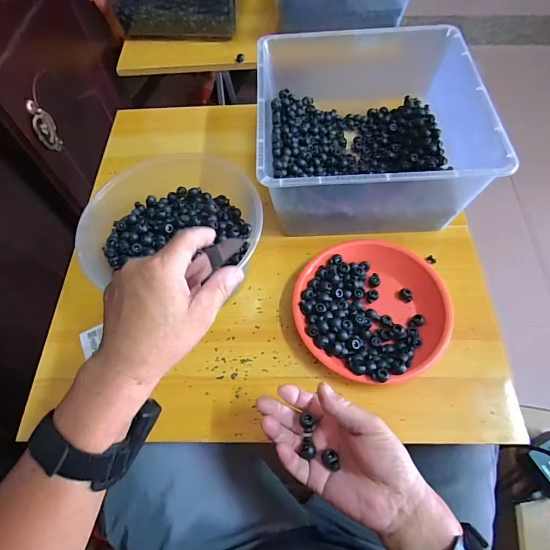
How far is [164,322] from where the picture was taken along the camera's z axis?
0.28 metres

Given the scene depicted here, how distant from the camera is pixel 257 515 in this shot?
1.503 ft

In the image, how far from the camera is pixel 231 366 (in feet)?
1.53

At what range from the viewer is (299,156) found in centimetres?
56.6

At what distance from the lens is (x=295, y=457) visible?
34.5 cm

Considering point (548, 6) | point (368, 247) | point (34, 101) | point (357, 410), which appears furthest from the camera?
point (548, 6)

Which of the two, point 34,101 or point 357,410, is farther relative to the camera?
point 34,101

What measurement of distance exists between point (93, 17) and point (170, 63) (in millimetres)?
153

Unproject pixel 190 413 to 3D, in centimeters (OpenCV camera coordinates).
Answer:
(-10.4, 17.0, 44.5)

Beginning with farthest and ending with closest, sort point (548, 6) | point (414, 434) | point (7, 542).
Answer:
point (548, 6)
point (414, 434)
point (7, 542)

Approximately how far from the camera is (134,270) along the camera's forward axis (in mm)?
284

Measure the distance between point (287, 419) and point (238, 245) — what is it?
9.04 inches

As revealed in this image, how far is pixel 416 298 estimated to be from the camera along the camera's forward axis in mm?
483

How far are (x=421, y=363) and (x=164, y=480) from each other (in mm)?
340

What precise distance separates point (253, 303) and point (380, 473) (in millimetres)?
264

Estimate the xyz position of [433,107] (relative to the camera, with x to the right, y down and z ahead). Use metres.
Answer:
(0.250, -0.264, 0.582)

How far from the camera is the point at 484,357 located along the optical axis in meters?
0.45

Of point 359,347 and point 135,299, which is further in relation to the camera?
point 359,347

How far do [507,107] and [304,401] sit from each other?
144.7 centimetres

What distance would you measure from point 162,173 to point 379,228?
1.083ft

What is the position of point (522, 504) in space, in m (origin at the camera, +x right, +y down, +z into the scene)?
(0.365, 0.339, 0.538)

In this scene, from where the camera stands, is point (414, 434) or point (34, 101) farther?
point (34, 101)

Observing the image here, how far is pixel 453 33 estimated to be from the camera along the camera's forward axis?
1.733 ft
